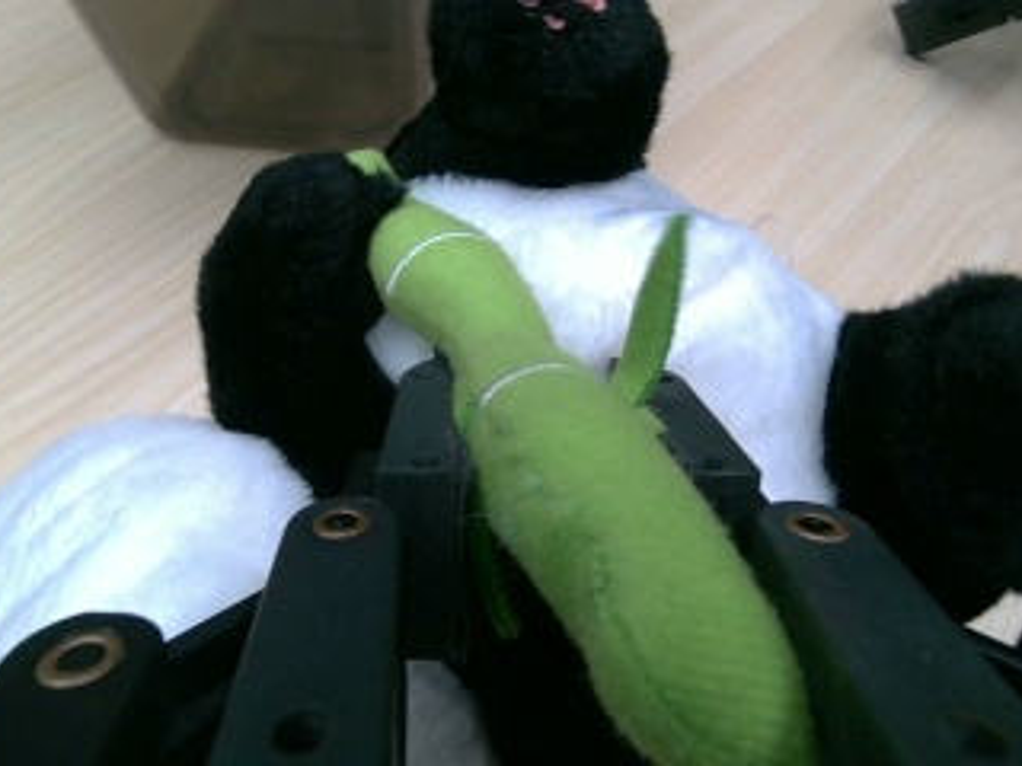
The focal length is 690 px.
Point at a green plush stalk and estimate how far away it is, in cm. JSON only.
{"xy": [570, 493], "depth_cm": 7.0}
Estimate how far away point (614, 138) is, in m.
0.139
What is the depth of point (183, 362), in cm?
23.6
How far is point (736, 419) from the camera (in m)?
0.107
